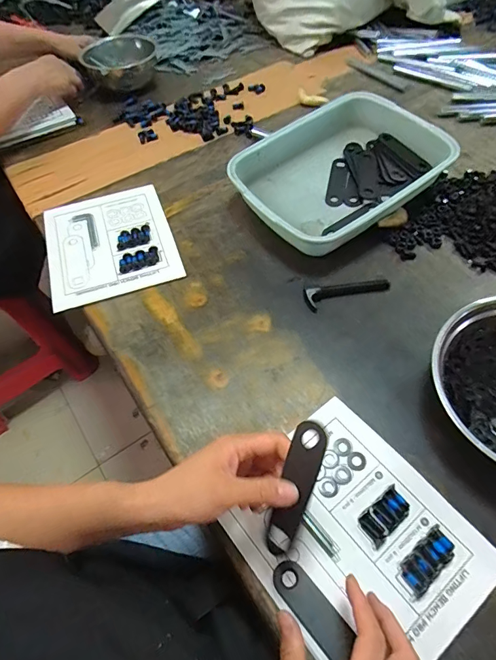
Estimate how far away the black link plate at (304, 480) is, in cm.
33.3
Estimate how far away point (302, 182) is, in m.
0.622
